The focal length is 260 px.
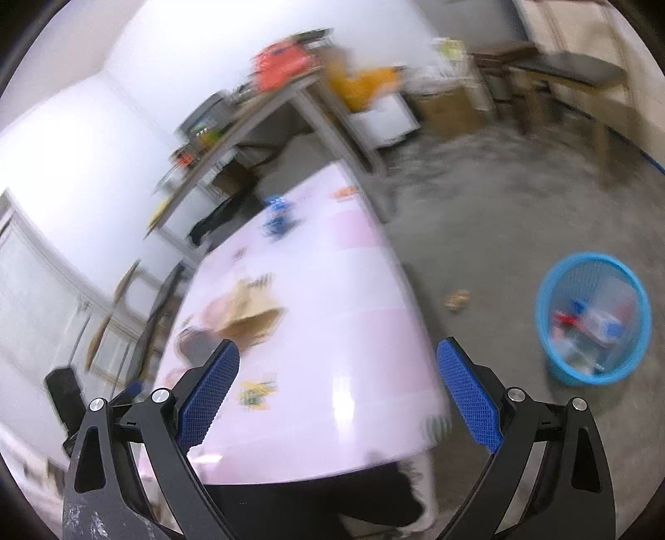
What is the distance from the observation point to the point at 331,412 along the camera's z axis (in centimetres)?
19.0

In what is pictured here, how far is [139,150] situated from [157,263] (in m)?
1.098

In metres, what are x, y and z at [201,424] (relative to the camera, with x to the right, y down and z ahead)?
(-0.047, 0.052, 0.067)

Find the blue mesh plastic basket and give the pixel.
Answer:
(592, 320)

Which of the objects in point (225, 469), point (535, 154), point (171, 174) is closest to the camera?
point (225, 469)

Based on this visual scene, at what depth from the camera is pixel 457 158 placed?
1.067 meters

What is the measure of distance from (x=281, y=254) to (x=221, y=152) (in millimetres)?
742

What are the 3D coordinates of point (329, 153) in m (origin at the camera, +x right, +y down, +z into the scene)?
(-0.049, -0.719, 1.389)

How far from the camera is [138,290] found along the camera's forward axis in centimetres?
135.5

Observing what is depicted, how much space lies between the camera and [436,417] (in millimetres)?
184

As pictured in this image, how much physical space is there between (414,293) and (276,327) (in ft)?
1.900

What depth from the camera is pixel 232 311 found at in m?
0.314

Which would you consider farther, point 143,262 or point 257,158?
point 257,158

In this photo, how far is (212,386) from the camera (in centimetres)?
7.9

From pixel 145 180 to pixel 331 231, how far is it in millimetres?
2125

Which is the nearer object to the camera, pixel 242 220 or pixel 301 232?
pixel 301 232

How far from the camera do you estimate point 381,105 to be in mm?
1370

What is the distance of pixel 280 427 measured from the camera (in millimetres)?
202
